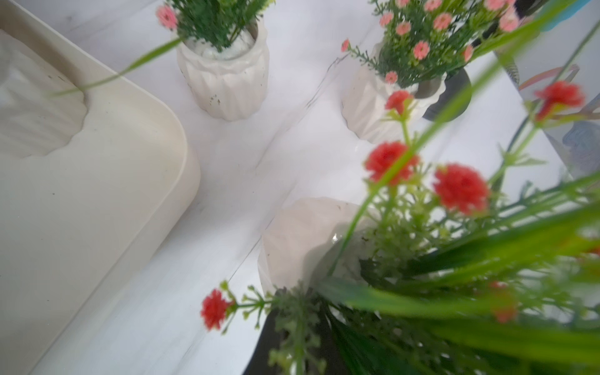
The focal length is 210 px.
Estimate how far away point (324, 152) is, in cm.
26.6
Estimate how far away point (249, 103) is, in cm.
23.6
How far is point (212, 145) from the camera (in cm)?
24.3
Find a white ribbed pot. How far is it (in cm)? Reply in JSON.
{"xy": [228, 83], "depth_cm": 19.9}
